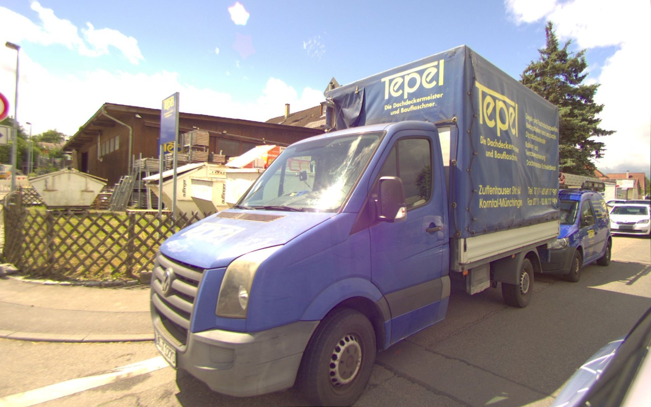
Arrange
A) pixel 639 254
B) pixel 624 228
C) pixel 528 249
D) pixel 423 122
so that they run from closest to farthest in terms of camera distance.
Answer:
pixel 423 122 < pixel 528 249 < pixel 639 254 < pixel 624 228

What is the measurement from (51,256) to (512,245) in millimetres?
6774

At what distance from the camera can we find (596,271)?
717cm

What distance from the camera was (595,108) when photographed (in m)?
19.9

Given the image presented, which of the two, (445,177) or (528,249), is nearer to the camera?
(445,177)

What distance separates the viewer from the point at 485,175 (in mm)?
3610

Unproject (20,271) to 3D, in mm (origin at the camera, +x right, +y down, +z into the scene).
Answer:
(-4825, 1104, 5399)

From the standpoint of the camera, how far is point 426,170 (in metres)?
3.52

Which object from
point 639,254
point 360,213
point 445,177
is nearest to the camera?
point 360,213

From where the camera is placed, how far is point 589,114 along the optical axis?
19939 mm

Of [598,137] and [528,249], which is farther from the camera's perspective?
[598,137]

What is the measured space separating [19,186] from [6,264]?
9.95 m

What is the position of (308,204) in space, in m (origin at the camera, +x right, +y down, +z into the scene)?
(-0.10, 0.04, 2.64)

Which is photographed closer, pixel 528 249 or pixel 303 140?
pixel 303 140

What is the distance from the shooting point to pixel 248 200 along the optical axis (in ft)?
11.6

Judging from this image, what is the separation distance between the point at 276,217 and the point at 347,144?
4.27 feet

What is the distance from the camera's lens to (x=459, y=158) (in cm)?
343

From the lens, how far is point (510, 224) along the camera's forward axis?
13.6 ft

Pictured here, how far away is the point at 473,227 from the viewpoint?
3.51 m

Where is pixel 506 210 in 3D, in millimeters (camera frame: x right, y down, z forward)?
(2134, 119, 3882)

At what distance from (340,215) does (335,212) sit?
0.05 meters

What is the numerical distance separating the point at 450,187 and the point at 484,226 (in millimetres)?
576

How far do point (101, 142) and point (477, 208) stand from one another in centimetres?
2728
